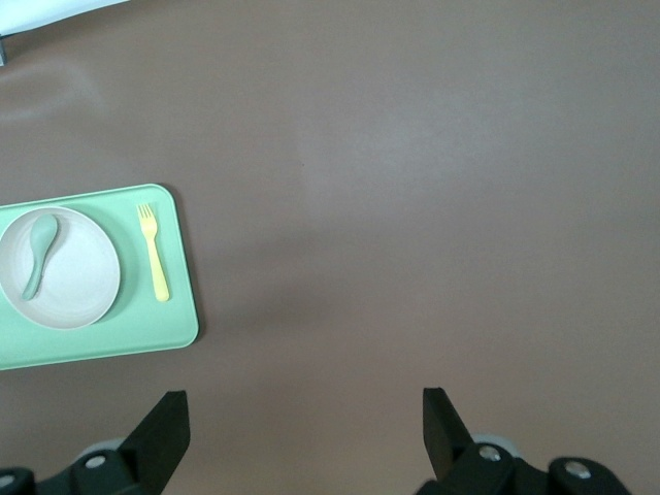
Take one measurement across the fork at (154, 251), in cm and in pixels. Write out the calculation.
True size ≈ 15.7 cm
Edge pixels: (144, 204), (165, 301)
Size in the image = √((165 − 144)² + (301 − 204)²) = 99 px
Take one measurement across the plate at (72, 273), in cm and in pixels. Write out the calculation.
True size ≈ 19.6 cm
Edge pixels: (60, 207), (60, 329)
Size in the image = 329 − 207 = 122 px
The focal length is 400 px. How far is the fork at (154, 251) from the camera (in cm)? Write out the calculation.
Distance from the camera = focal length × true size / size in the image = 400 × 15.7 / 99 = 63.4 cm
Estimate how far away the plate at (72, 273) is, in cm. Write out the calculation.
Distance from the camera = focal length × true size / size in the image = 400 × 19.6 / 122 = 64.3 cm
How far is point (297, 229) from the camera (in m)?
0.622
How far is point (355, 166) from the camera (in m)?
0.605
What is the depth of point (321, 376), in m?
0.656
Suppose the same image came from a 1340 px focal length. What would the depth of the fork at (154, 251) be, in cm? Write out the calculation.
Distance from the camera = focal length × true size / size in the image = 1340 × 15.7 / 99 = 212.5 cm
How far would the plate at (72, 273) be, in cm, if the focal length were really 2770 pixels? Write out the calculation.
Distance from the camera = focal length × true size / size in the image = 2770 × 19.6 / 122 = 445.0 cm
